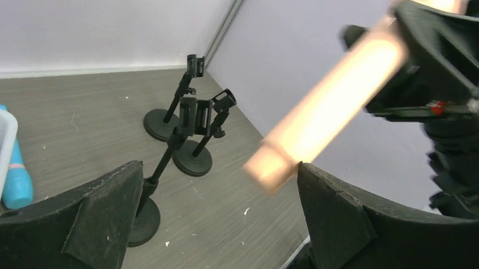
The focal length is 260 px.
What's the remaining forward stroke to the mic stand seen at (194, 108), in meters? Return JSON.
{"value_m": 0.147}
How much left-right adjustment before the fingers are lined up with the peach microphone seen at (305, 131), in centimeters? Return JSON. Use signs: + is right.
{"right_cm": 5.2}
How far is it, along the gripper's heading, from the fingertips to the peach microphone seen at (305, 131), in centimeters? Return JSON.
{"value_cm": 2.1}
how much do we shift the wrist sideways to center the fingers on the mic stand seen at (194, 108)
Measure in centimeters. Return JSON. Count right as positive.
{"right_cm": -3.3}
